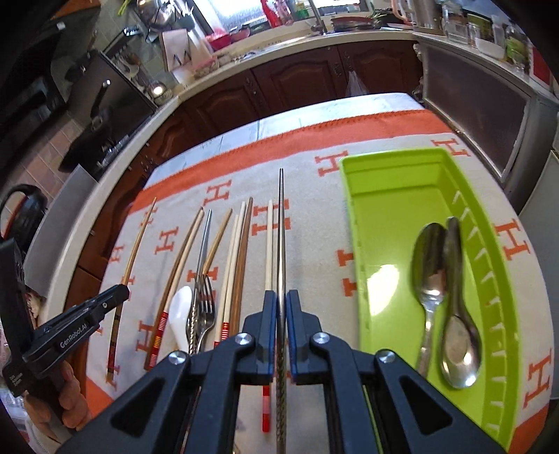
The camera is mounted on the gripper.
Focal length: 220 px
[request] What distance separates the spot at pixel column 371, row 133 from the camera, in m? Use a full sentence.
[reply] From where the picture was taken, the spot at pixel column 371, row 133 is about 0.265 m away.
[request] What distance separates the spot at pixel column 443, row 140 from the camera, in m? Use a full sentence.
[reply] From where the picture was taken, the spot at pixel column 443, row 140 is about 0.214 m away.
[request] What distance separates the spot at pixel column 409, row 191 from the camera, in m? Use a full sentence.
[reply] From where the picture was taken, the spot at pixel column 409, row 191 is about 0.194 m away.
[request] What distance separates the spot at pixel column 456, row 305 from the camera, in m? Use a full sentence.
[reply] From where the picture was taken, the spot at pixel column 456, row 305 is about 0.114 m away.
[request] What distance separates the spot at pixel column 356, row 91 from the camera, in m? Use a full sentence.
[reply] From where the picture was taken, the spot at pixel column 356, row 91 is about 0.695 m away.
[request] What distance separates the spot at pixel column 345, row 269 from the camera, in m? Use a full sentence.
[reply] From where the picture was taken, the spot at pixel column 345, row 269 is about 0.181 m away.
